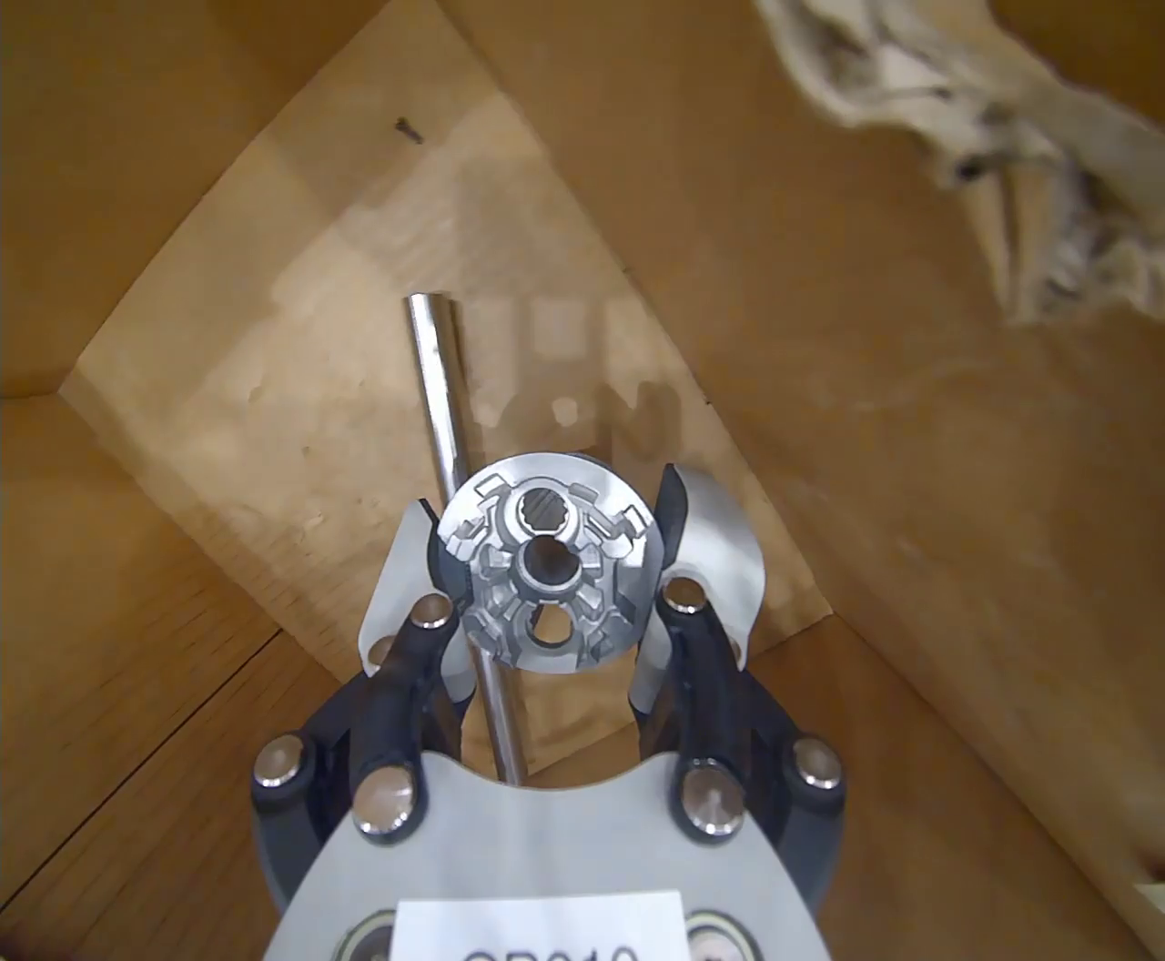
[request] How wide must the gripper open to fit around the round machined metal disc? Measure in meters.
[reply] about 0.047 m
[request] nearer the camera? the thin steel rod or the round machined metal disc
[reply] the round machined metal disc
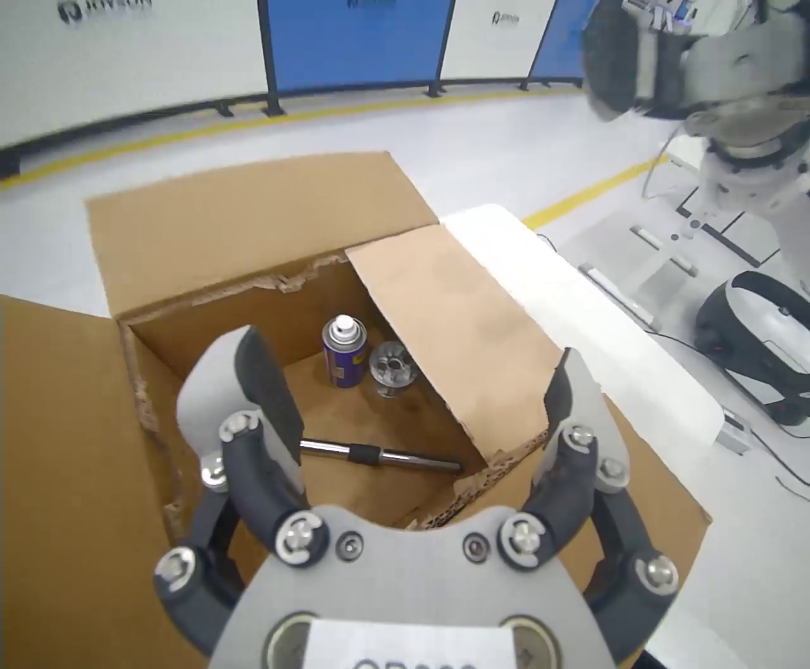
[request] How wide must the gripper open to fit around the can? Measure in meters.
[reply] about 0.042 m
